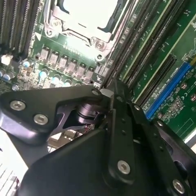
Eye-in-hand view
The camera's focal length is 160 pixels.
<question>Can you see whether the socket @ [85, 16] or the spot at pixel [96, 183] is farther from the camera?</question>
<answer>The socket @ [85, 16].</answer>
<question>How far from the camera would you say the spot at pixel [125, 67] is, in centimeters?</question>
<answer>17.6 centimeters.</answer>
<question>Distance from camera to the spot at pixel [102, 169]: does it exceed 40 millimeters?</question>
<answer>Yes.</answer>
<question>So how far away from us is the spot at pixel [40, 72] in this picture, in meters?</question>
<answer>0.185 meters.</answer>
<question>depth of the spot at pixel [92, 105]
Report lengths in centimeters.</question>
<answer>11.5 centimeters.</answer>
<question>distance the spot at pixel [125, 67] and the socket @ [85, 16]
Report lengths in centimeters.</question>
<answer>6.5 centimeters.</answer>
